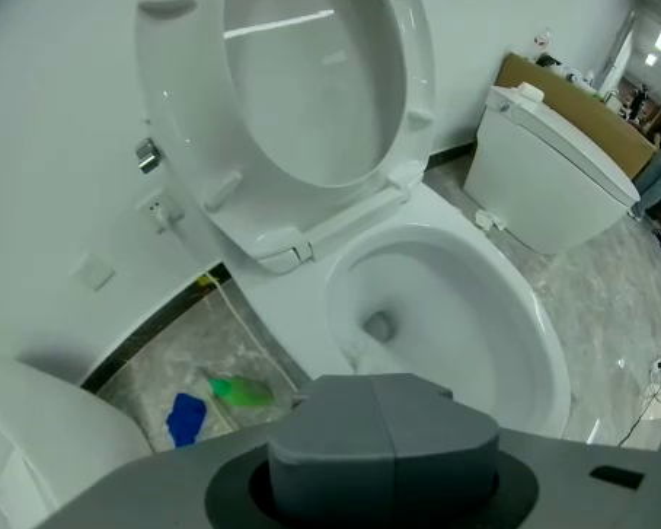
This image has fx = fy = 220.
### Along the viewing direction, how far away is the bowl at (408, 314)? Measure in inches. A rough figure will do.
19 in

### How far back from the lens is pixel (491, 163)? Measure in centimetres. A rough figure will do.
77 cm

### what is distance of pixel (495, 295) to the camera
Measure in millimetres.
302 mm

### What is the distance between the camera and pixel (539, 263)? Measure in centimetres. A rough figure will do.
72 cm

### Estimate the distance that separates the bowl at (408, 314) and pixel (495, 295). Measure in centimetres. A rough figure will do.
21 cm

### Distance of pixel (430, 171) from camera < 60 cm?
no

